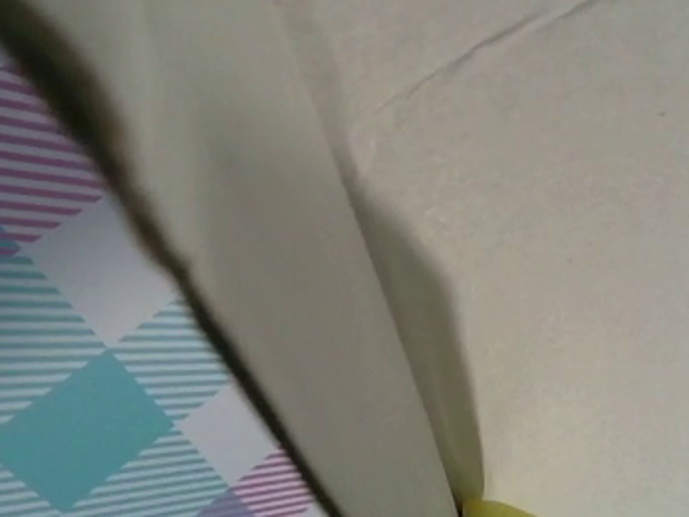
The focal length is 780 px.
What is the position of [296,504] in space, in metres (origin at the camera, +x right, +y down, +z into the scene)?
(-0.038, 0.204, 0.663)

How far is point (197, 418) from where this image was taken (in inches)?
22.06

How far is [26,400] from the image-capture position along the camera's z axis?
18.96 inches

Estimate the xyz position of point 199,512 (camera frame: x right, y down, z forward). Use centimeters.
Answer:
(-10.7, 18.9, 60.4)

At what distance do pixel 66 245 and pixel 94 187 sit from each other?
36 mm

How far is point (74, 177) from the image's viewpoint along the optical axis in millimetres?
437

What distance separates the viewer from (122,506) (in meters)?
0.558

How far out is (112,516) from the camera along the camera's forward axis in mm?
558

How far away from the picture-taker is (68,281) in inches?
18.17

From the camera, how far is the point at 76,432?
1.676ft

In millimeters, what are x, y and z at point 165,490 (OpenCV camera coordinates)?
(-124, 164, 574)

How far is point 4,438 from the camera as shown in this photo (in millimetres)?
484

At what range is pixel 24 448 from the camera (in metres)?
0.495
